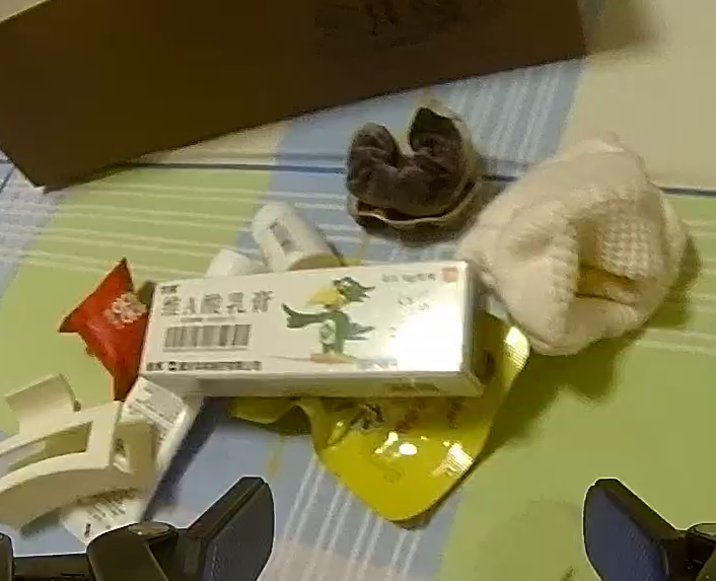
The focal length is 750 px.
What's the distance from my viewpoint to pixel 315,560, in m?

0.26 meters

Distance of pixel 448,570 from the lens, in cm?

24 centimeters

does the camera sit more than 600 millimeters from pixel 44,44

No

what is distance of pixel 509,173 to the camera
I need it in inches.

13 inches

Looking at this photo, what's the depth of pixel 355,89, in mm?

377 millimeters

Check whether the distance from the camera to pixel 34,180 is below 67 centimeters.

Yes

